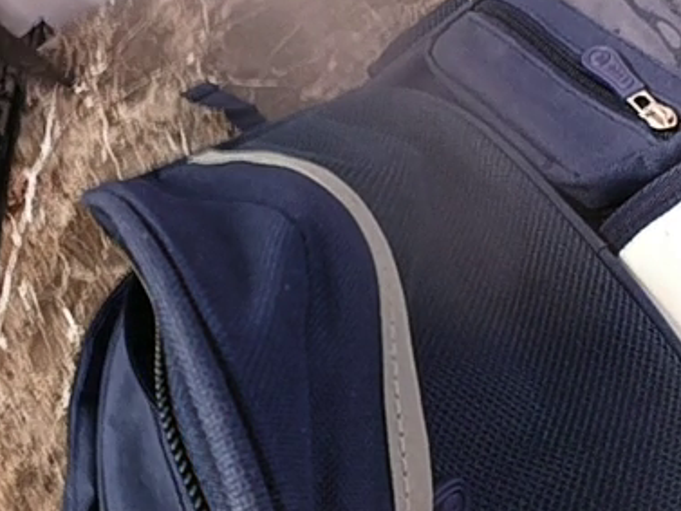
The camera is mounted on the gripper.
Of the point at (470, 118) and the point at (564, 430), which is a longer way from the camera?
The point at (470, 118)
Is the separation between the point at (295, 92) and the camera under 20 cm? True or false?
False
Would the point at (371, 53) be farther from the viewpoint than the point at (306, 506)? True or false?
True
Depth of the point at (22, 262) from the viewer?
42.6 cm
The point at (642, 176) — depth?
18.2 cm
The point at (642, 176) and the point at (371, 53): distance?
24.4 cm
